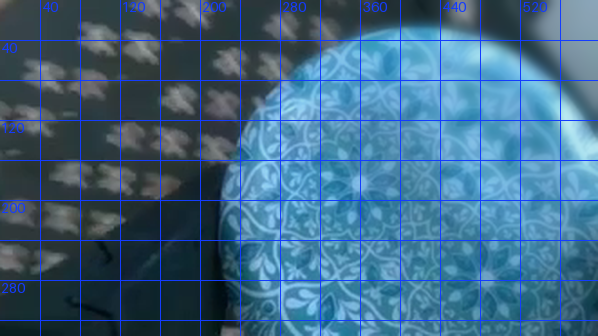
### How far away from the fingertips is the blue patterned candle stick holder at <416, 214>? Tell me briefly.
Around 0.02 m to the blue patterned candle stick holder at <416, 214>.

